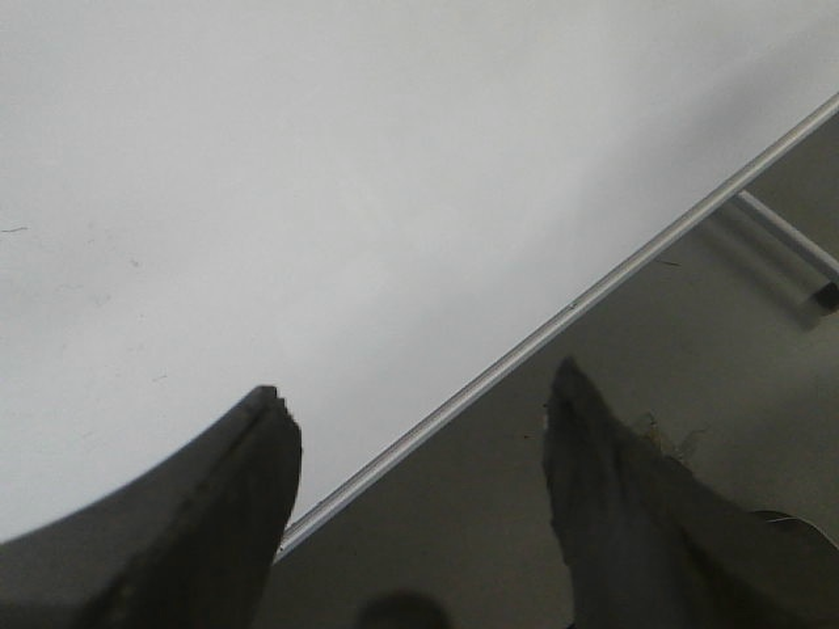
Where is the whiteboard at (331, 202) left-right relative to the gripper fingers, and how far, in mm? In the left-right direction, the whiteboard at (331, 202) is displaced from the claw by 48mm left.
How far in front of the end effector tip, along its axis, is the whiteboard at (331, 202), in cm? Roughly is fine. In the gripper's forward direction, the gap from the tips to the whiteboard at (331, 202) measures 27cm.
